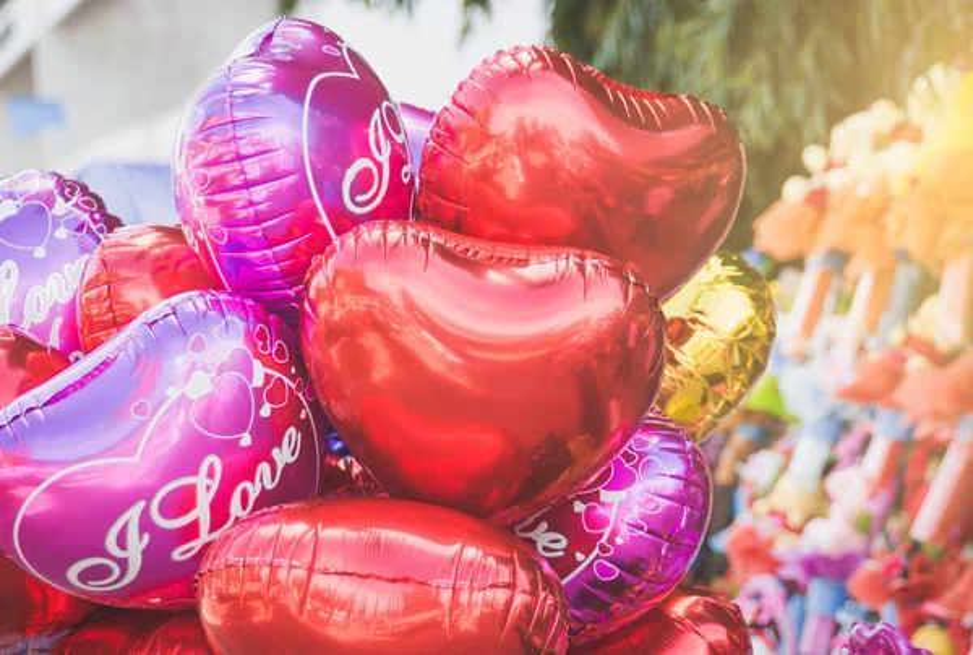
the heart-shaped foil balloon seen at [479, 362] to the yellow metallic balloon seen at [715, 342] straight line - 1.9 ft
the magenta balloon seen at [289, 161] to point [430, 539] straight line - 1.5 ft
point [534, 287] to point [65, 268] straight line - 2.4 ft
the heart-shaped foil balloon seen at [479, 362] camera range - 5.3 ft
